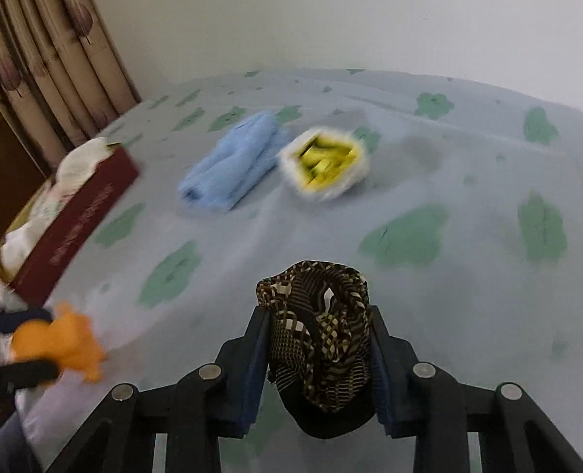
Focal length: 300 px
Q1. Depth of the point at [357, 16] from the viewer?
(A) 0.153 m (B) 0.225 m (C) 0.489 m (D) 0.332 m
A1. D

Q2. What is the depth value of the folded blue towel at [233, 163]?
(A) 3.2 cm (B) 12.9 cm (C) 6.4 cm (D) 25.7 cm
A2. D

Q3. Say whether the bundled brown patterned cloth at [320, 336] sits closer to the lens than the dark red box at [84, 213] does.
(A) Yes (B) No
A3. A

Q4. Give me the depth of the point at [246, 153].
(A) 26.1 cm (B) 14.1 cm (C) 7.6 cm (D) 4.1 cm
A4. A

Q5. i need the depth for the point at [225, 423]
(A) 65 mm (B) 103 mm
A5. A

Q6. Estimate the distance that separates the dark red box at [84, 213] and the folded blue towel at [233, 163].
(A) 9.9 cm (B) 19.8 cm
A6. B

